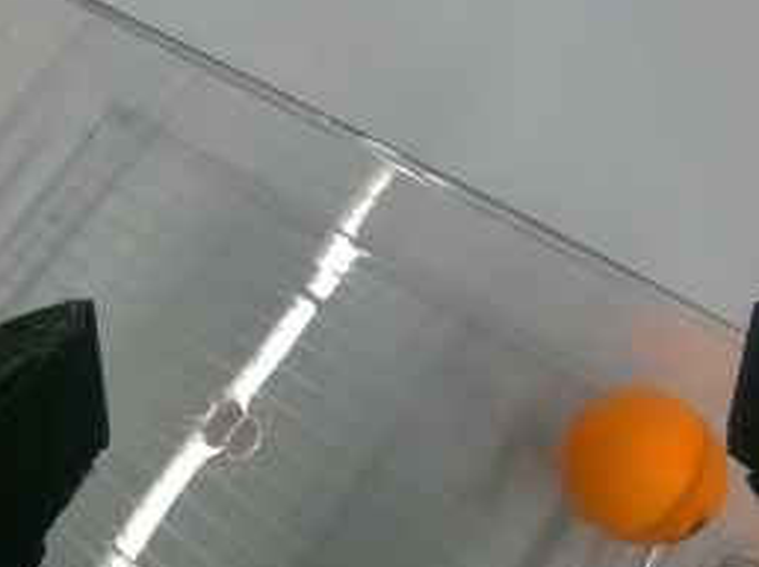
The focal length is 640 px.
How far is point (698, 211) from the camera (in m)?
0.217
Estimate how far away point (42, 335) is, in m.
0.075
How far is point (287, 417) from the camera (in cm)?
21.4
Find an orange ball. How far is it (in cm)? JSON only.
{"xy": [639, 462], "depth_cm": 16.0}
